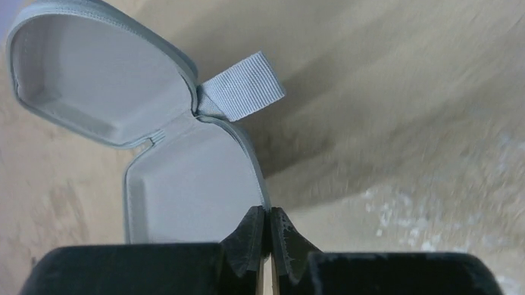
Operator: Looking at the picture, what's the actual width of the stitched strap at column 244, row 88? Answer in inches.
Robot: 0.9 in
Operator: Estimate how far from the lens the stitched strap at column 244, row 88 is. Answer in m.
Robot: 0.144 m
